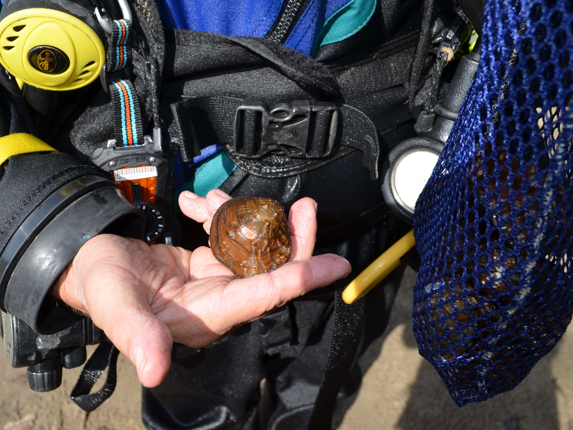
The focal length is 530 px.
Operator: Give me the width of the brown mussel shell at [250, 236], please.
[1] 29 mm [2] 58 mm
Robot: 2
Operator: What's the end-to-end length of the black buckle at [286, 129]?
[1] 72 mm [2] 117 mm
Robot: 1
